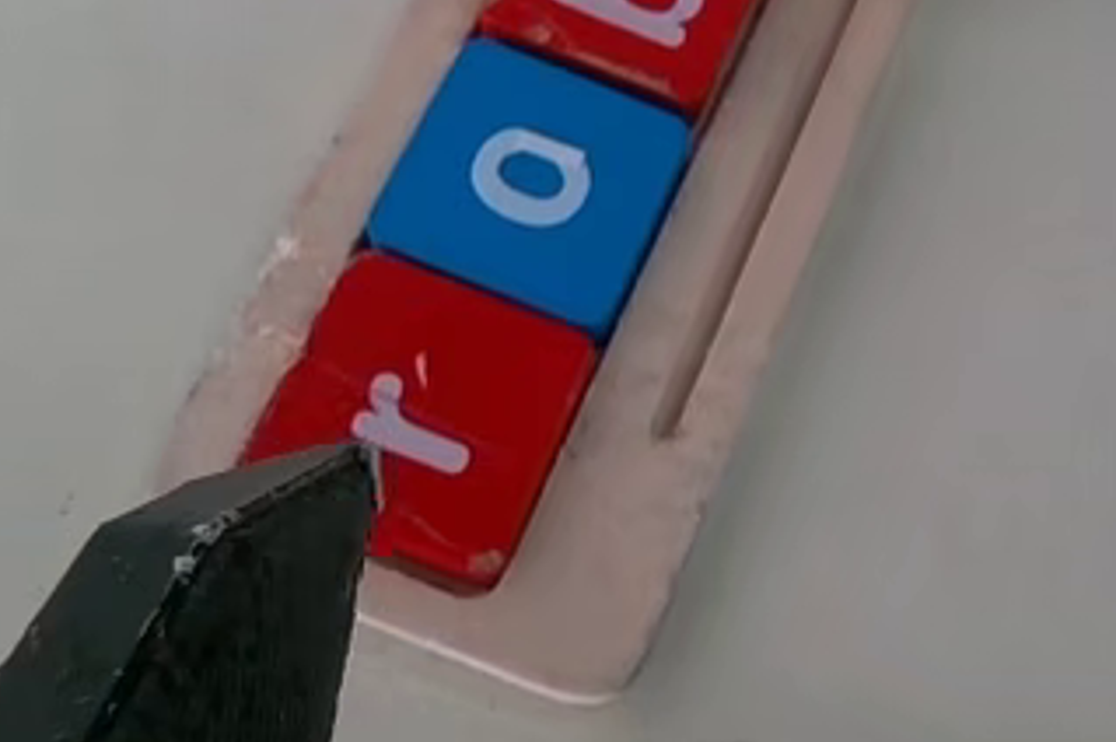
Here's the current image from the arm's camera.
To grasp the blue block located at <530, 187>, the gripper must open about 3.1 cm.
